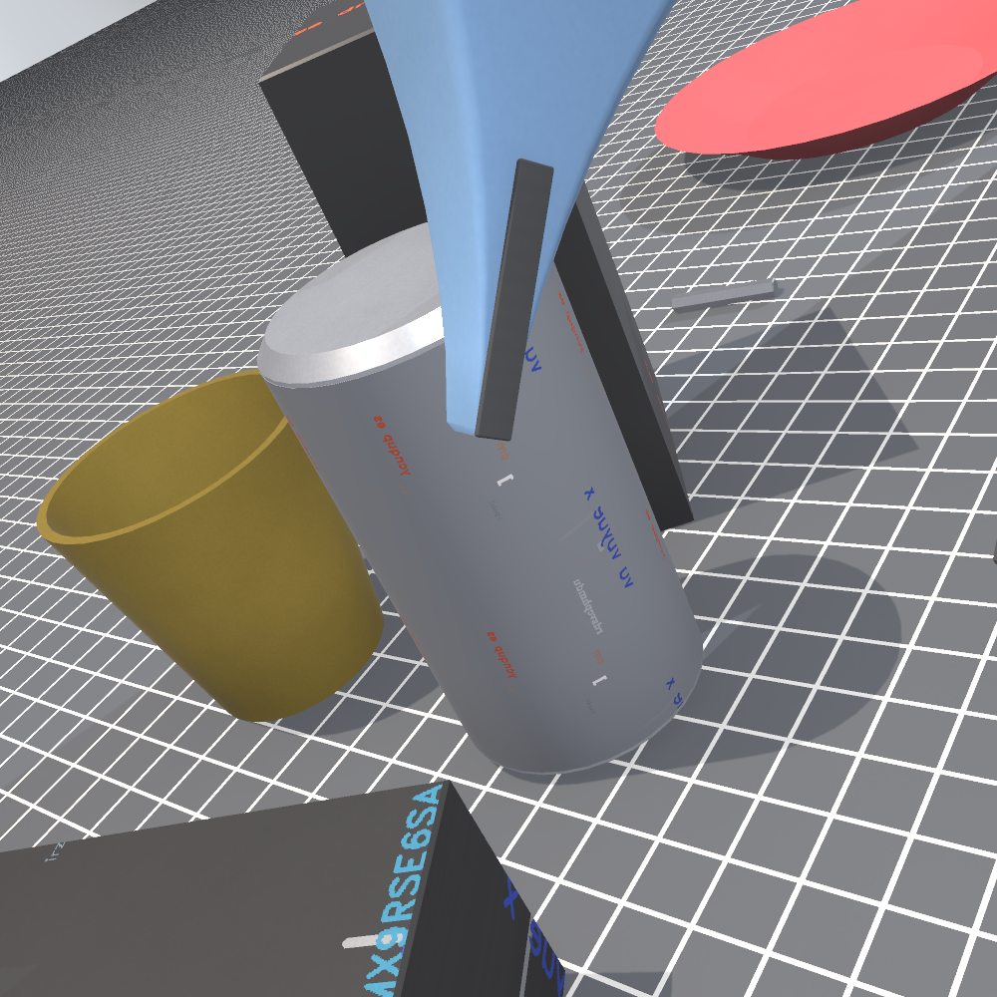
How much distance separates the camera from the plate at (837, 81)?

23.3 inches.

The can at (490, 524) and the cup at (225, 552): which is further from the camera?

The cup.

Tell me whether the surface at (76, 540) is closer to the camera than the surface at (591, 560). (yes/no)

No.

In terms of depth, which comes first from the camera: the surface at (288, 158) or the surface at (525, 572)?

The surface at (525, 572).

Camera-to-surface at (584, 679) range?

10.0 inches.

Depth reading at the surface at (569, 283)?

11.6 inches.

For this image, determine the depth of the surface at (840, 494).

12.6 inches.

